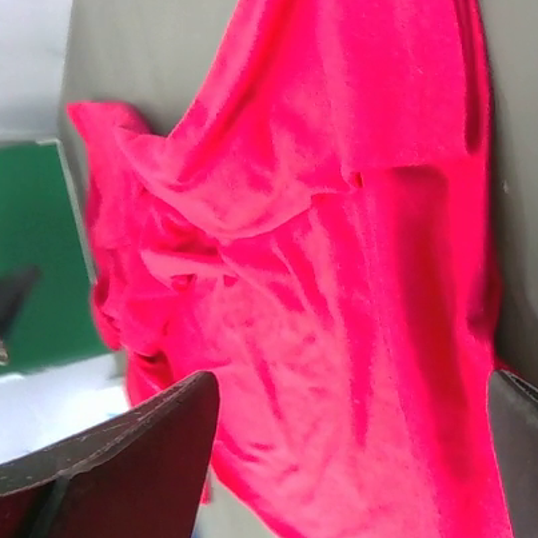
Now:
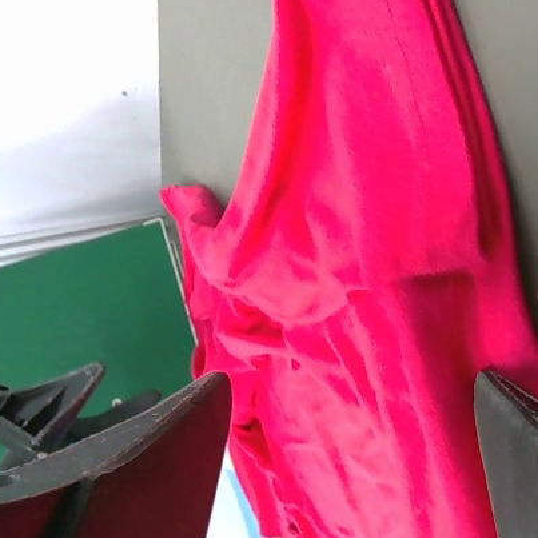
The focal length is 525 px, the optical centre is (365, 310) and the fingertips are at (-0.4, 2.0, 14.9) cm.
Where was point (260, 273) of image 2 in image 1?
[214, 178]
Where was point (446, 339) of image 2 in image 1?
[416, 230]
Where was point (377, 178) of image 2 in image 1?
[368, 81]
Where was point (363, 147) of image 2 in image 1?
[359, 50]
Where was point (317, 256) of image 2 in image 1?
[276, 166]
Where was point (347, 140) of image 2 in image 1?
[343, 43]
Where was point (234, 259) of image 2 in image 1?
[190, 160]
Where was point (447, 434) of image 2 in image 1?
[407, 319]
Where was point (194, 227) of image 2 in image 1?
[130, 134]
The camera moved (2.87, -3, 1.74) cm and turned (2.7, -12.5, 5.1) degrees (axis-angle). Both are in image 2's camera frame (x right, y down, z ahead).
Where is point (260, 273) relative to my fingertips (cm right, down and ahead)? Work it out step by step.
In image 1: (214, 178)
Lens distortion: small
With the camera's turn undone = (214, 178) rotated by (-2.7, 12.5, -5.1) degrees = (324, 217)
Disparity in x = 324 - 260 = 64 px
Pixels from centre = 324 - 365 = -41 px
Depth = (focal length · move right - pixels from centre · move ahead) / disparity = (525 · 2.87 - (-41) · 1.74) / 64 = (1506.75 - (-71.34)) / 64 = 1578.09 / 64 = 24.7 cm
Right of the camera = (x - centre x) · depth / focal length = (260 - 365) · 24.7 / 525 = -4.9 cm
Down from the camera = (y - centre y) · depth / focal length = (273 - 310) · 24.7 / 525 = -1.7 cm
From the fingertips = (right, down, depth) - fingertips = (-4.9, -1.7, 24.7) - (-0.4, 2.0, 14.9) = (-4.5, -3.7, 9.8) cm
If I closed now, would that point be between the fingertips? no
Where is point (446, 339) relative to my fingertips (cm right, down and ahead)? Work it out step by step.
In image 1: (416, 230)
Lens distortion: small
With the camera's turn undone = (416, 230) rotated by (-2.7, 12.5, -5.1) degrees = (529, 243)
Disparity in y = 243 - 339 = -96 px
Pixels from centre = 243 - 310 = -67 px
Depth = (focal length · move down - pixels from centre · move ahead) / disparity = (525 · (-3) - (-67) · 1.74) / (-96) = (-1575 - (-116.58)) / (-96) = -1458.42 / (-96) = 15.2 cm
Right of the camera = (x - centre x) · depth / focal length = (446 - 365) · 15.2 / 525 = 2.3 cm
Down from the camera = (y - centre y) · depth / focal length = (339 - 310) · 15.2 / 525 = 0.8 cm
From the fingertips = (right, down, depth) - fingertips = (2.3, 0.8, 15.2) - (-0.4, 2.0, 14.9) = (2.7, -1.2, 0.3) cm
If I closed now, would that point be between the fingertips? maybe
